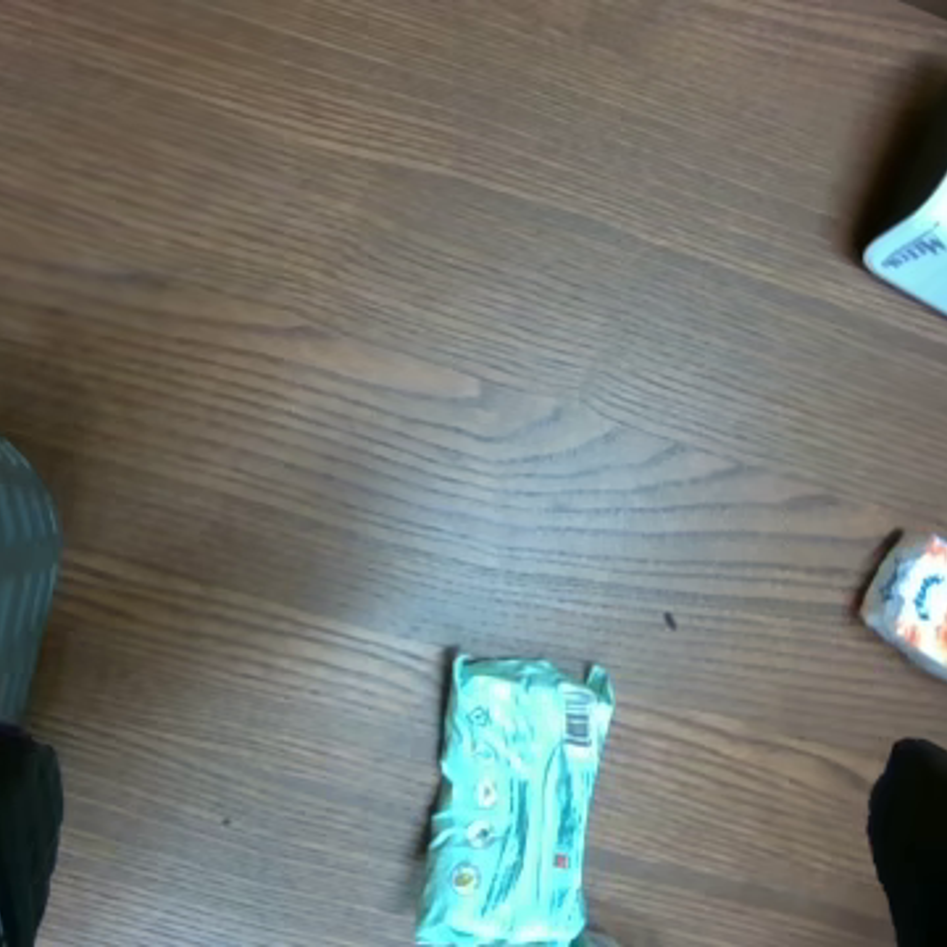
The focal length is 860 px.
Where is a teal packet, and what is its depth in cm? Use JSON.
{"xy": [524, 714], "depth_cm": 37.1}
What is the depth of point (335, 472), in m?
0.386
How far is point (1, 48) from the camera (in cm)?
37.0
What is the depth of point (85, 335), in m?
0.371
